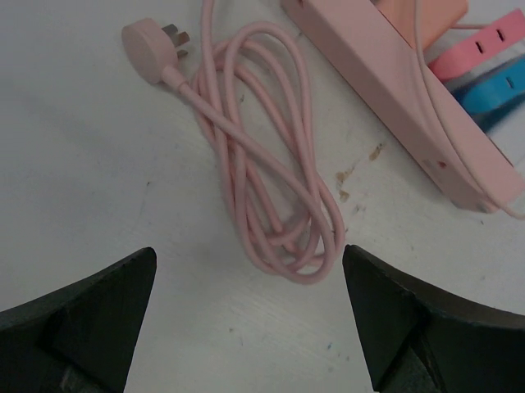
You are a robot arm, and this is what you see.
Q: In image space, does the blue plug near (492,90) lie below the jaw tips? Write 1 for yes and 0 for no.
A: 0
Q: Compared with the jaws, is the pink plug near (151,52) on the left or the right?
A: Left
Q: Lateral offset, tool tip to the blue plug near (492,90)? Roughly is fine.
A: 14 centimeters to the right
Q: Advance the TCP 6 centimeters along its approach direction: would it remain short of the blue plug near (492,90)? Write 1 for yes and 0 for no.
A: 1
